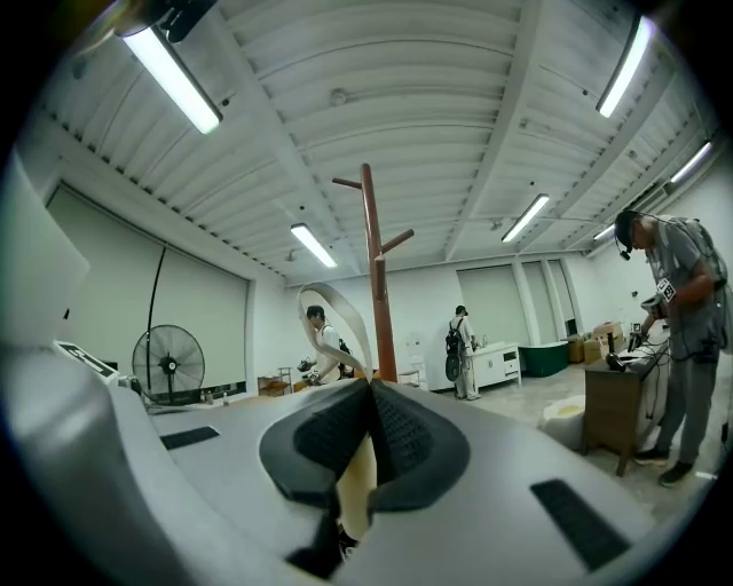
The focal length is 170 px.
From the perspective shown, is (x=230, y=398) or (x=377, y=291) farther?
(x=230, y=398)

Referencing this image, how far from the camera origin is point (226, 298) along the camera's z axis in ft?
10.425

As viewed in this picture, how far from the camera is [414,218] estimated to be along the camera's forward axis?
2.944 metres

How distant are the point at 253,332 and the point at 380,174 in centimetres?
407.5

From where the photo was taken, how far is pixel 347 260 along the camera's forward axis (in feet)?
12.693

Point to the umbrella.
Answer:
(344,315)

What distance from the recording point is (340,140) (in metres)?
1.497

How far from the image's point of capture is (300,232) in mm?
2321

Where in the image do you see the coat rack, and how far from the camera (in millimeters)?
[376,276], 376 millimeters

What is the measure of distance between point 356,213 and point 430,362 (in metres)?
3.715

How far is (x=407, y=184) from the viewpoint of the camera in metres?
2.206

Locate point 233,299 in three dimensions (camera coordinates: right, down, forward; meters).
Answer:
(-3.101, 0.126, 3.355)

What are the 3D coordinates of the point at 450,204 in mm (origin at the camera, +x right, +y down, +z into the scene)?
(1388, -1532, 2616)

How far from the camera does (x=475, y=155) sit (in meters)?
1.671

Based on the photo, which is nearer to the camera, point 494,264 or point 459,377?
point 459,377

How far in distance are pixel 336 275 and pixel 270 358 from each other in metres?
2.800

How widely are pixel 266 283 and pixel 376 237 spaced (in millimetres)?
4583

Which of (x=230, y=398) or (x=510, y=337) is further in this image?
(x=510, y=337)

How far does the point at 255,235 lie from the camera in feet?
9.375
